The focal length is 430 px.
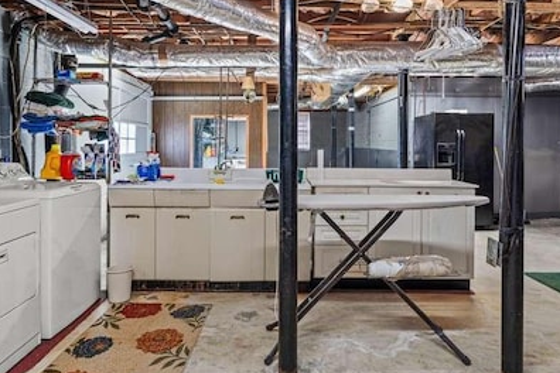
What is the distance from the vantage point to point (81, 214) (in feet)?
9.88

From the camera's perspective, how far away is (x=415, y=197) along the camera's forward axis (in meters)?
2.53

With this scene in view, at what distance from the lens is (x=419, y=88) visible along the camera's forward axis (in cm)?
683

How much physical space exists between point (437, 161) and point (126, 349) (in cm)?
489

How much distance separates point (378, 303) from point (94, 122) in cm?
262

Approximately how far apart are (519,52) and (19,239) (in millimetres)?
2809

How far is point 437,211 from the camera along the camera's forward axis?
357cm

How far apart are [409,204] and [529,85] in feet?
17.1

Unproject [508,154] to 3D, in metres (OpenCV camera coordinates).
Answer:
(1.18, -0.17, 2.21)

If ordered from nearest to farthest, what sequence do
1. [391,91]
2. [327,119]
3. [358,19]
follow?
[358,19], [391,91], [327,119]

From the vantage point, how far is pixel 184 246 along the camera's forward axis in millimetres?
3567

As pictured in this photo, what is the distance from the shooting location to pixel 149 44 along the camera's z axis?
4449 mm

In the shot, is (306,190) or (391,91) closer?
(306,190)

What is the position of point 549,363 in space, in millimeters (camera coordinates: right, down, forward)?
(1500, 981, 2461)

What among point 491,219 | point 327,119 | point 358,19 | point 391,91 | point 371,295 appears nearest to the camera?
point 371,295

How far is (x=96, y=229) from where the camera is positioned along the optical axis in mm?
3278

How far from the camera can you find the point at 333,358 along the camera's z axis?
2.51 meters

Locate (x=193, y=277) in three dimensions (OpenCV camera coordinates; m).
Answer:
(-0.71, 0.74, 3.60)

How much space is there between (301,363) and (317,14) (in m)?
3.25

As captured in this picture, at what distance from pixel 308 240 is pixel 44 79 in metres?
2.73

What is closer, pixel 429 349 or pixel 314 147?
pixel 429 349

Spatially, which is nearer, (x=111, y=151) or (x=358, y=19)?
(x=111, y=151)

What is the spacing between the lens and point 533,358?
253cm
